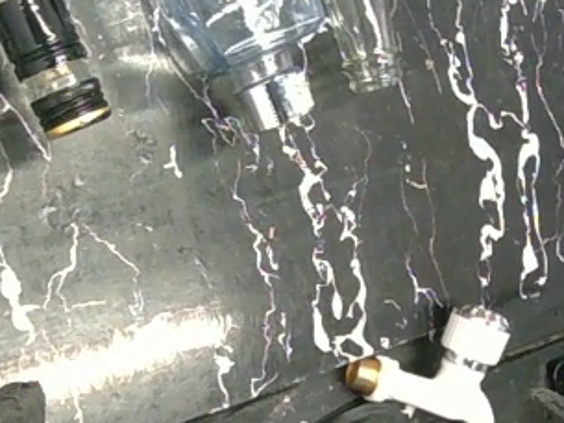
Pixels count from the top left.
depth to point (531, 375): 21.5 in.
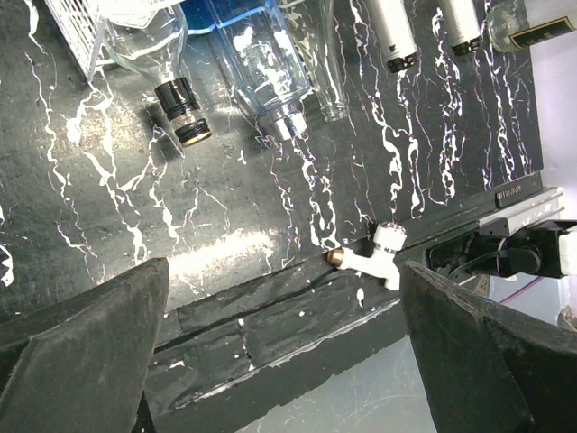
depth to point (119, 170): 14.1 in.
